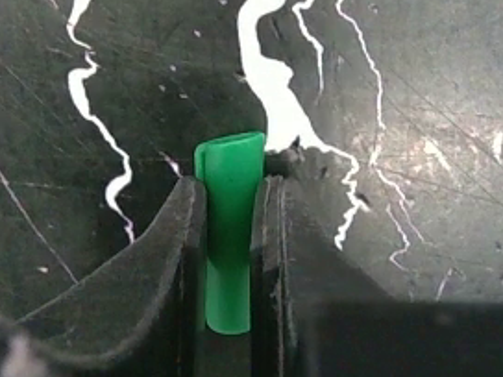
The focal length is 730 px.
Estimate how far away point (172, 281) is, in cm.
8.9
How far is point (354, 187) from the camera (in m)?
0.154
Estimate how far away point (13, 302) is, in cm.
15.7
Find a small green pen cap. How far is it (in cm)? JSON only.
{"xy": [230, 163], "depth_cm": 14.4}
